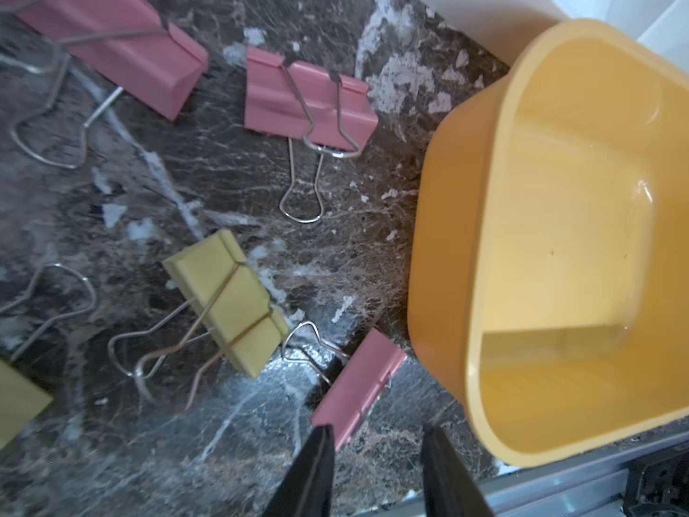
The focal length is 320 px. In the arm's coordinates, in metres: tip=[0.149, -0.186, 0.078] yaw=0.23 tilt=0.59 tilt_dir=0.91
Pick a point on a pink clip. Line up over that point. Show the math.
Pink clip: at (377, 357)
Where the gripper would land: (314, 361)
Gap right in the picture ≈ 0.026 m
Gap up in the picture ≈ 0.002 m
Picture right, in the arm's axes = (cos(yaw), sin(yaw)) = (cos(0.23), sin(0.23)) = (0.974, 0.228)
Picture up, in the arm's axes = (-sin(yaw), cos(yaw)) = (-0.228, 0.974)
Move = gap right · picture right + gap up · picture up = 0.026 · (0.974, 0.228) + 0.002 · (-0.228, 0.974) = (0.025, 0.008) m
New position = tip + move = (0.149, -0.186) + (0.025, 0.008) = (0.174, -0.178) m
Length of the move = √(0.025² + 0.008²) = 0.026 m
Already lined up (within 0.02 m)? 0.026 ≥ 0.02, so no
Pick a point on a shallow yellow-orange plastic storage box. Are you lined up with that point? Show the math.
Shallow yellow-orange plastic storage box: at (593, 207)
Where the gripper would land: (314, 361)
Gap right in the picture ≈ 0.201 m
Gap up in the picture ≈ 0.073 m
Picture right, in the arm's axes = (cos(yaw), sin(yaw)) = (cos(0.23), sin(0.23)) = (0.974, 0.228)
Picture up, in the arm's axes = (-sin(yaw), cos(yaw)) = (-0.228, 0.974)
Move = gap right · picture right + gap up · picture up = 0.201 · (0.974, 0.228) + 0.073 · (-0.228, 0.974) = (0.179, 0.117) m
New position = tip + move = (0.149, -0.186) + (0.179, 0.117) = (0.328, -0.069) m
Length of the move = √(0.179² + 0.117²) = 0.214 m
Lined up (within 0.02 m)? 0.214 ≥ 0.02, so no
